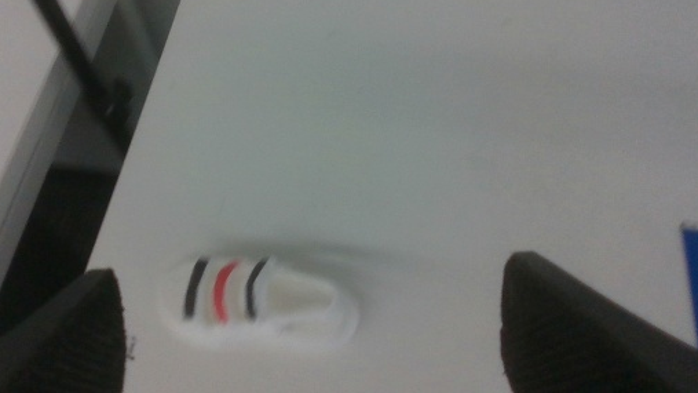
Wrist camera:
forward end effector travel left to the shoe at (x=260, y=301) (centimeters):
21.6
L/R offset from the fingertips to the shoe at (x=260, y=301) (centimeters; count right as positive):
-2.6
